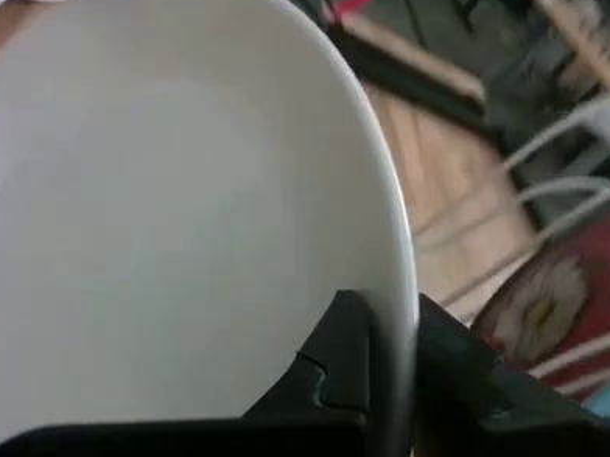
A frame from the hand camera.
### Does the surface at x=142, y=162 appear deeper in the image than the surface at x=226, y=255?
Yes.

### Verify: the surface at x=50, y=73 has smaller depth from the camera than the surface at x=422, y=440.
No.

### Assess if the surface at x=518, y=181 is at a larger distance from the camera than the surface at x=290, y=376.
Yes.

